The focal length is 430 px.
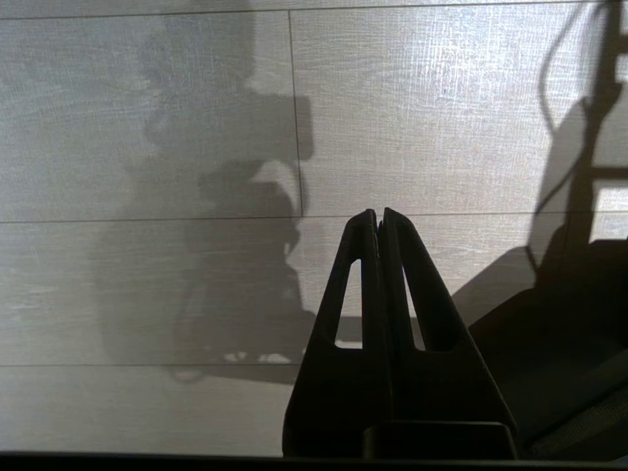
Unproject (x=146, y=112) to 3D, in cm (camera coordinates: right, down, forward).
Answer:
(-16.1, -12.0, 42.4)

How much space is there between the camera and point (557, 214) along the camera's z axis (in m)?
0.43

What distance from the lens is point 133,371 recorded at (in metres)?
0.56

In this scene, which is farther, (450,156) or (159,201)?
(159,201)

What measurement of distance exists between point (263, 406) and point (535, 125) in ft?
1.53

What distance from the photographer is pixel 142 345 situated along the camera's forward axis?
542 millimetres

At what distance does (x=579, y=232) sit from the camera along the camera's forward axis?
0.43 meters

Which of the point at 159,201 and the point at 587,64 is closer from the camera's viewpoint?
the point at 587,64

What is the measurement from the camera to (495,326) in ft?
1.60

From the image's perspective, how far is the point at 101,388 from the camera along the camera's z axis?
578mm

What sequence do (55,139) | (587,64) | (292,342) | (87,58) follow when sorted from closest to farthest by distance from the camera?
(587,64), (87,58), (55,139), (292,342)

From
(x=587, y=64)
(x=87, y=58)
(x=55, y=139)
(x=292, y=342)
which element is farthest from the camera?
(x=292, y=342)

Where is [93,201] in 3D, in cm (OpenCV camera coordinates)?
(-23.3, -3.6, 46.7)

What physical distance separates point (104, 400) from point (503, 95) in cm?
61.2

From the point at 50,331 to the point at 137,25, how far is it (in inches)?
15.07

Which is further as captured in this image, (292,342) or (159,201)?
(292,342)

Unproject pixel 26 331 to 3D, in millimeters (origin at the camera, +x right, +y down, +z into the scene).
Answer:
(-357, 120, 550)

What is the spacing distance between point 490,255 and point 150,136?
37.5 centimetres

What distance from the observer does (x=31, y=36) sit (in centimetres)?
40.7

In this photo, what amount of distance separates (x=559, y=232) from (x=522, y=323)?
0.12m

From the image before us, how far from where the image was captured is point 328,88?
40.0 centimetres

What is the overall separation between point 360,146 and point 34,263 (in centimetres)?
39.7

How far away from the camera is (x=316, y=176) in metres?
0.43
